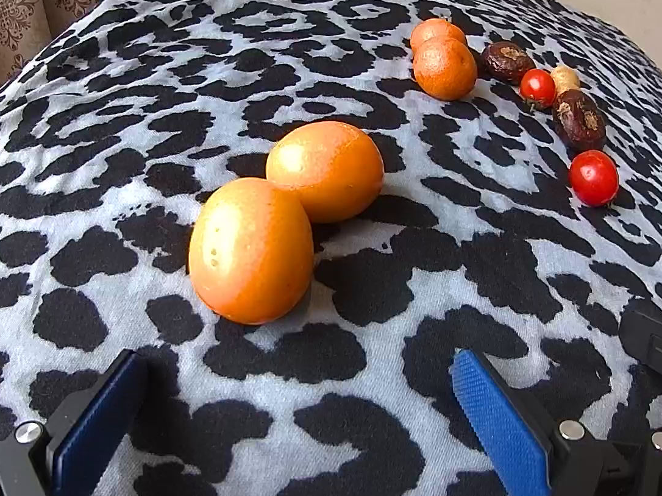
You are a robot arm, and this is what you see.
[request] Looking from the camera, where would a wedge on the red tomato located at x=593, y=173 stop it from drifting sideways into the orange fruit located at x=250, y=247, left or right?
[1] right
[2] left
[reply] [2] left
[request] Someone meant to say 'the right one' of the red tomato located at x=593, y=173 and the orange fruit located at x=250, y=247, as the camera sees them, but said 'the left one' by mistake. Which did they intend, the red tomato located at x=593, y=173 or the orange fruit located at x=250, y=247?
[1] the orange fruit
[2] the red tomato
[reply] [2] the red tomato
